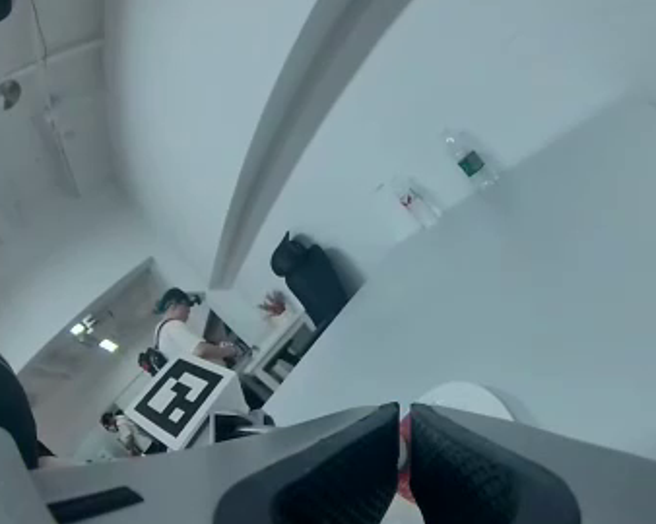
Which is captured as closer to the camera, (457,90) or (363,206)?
(457,90)

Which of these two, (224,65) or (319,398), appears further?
(224,65)

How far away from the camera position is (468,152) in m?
0.76

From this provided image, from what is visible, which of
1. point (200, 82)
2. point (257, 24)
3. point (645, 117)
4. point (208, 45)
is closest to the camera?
point (645, 117)

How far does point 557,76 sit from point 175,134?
174.4 cm

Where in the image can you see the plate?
(466, 406)

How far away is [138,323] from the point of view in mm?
4698

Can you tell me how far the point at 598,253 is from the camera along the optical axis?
204 millimetres

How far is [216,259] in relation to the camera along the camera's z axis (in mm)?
2143

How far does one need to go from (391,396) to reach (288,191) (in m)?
1.25

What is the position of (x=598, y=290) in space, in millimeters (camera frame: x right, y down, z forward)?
(221, 24, 176)

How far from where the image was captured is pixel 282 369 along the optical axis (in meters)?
1.87

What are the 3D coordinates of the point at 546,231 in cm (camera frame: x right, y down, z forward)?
(28.4, -4.2, 31.5)

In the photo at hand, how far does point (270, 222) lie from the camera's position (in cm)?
168.6

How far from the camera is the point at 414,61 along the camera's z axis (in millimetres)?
734

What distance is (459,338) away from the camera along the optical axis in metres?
0.31

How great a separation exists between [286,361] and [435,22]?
5.563 ft

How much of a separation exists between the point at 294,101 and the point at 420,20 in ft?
1.82
